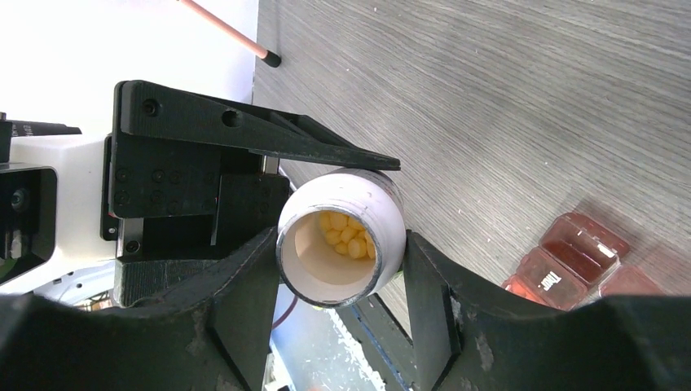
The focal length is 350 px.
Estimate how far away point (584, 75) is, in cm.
20.5
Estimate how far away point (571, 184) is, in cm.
22.3
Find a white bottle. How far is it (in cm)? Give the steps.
Pixel: (329, 278)
Opposite edges: (341, 169), (341, 305)
Size in the image = 305 - 169 = 136 px
Physical size ≈ 5.3 cm
Distance = focal length · physical size / size in the image = 350 · 5.3 / 136 = 13.6 cm
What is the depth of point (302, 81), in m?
0.483
